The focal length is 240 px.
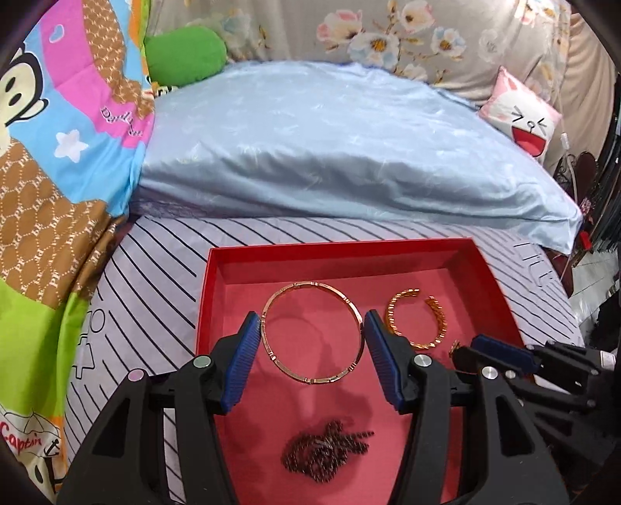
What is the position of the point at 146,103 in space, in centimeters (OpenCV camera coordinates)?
(-36.0, -32.7, 35.6)

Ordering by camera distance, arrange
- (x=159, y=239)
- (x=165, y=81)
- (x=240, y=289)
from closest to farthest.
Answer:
(x=240, y=289), (x=159, y=239), (x=165, y=81)

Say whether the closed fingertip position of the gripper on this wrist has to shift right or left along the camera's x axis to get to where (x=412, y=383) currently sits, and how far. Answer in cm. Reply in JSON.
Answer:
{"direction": "right", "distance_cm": 3.3}

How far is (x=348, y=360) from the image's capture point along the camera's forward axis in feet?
0.552

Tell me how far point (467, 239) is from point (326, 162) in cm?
19.6

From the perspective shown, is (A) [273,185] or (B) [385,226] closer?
(B) [385,226]

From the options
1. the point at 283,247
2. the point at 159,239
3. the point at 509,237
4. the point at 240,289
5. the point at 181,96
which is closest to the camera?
the point at 283,247

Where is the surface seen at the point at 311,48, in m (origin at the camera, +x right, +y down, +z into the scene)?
(0.005, -0.825, 0.704)

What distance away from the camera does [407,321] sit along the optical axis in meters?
0.190

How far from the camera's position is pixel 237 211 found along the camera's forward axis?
0.332 meters

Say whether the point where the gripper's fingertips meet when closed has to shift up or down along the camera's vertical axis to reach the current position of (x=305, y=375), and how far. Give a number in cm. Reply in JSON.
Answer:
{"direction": "down", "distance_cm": 5.5}

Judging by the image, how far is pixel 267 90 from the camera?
0.483 metres

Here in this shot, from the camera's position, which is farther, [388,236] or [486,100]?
[486,100]

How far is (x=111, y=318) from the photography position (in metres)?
0.164

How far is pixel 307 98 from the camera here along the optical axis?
1.487 ft

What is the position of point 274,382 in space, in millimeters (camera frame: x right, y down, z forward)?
(-26, 94, 154)

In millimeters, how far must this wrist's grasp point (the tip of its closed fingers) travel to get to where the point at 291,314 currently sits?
62

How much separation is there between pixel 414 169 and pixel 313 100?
287mm

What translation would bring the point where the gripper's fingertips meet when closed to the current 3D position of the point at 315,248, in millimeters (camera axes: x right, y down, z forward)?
(4, -38, 50)

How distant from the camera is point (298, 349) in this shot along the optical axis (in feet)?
0.562

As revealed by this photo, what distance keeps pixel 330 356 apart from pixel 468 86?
125.0cm

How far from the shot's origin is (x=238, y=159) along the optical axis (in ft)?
0.928

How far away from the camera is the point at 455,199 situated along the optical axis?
0.338 m

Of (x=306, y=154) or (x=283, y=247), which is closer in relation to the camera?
(x=283, y=247)

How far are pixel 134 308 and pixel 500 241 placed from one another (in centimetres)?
45.8

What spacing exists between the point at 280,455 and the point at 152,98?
2.204ft

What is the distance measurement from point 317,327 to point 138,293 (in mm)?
174
